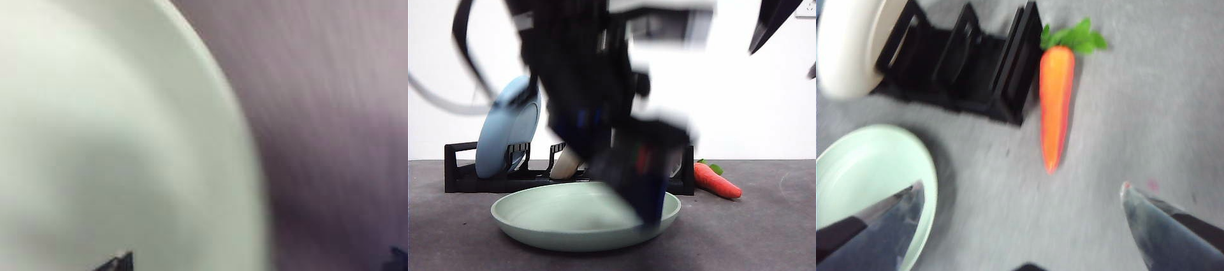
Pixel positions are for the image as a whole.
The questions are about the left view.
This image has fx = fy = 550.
Along its own axes, the gripper should go toward the plate at (19, 158) by 0.084 m to the left and 0.003 m up.
The along-axis distance from the fingertips to the plate at (19, 158) works out to 0.067 m.
